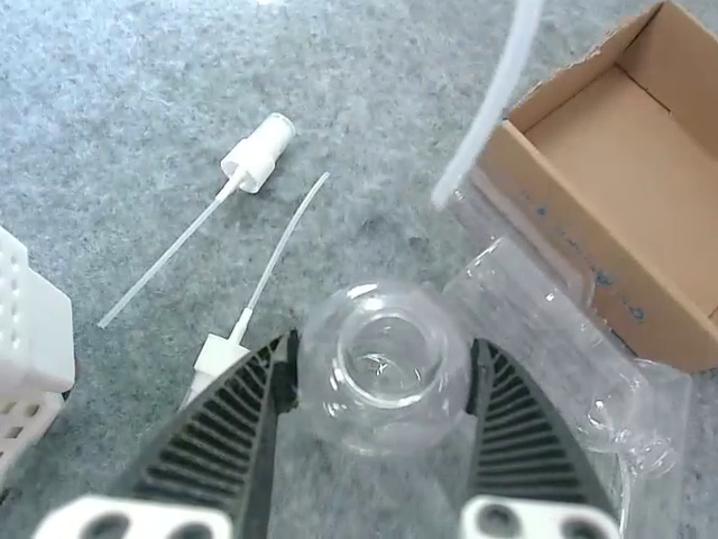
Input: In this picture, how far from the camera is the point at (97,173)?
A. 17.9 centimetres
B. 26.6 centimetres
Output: B. 26.6 centimetres
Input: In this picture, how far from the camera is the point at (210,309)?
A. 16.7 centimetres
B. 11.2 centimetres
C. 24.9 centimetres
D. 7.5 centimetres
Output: C. 24.9 centimetres
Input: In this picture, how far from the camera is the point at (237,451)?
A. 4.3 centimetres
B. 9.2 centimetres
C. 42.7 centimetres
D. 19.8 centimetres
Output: B. 9.2 centimetres
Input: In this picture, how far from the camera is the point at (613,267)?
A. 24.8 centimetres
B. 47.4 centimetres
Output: A. 24.8 centimetres
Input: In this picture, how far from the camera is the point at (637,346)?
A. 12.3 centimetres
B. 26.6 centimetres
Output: B. 26.6 centimetres
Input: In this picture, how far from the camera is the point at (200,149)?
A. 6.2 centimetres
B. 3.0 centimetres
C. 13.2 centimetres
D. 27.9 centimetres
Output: D. 27.9 centimetres
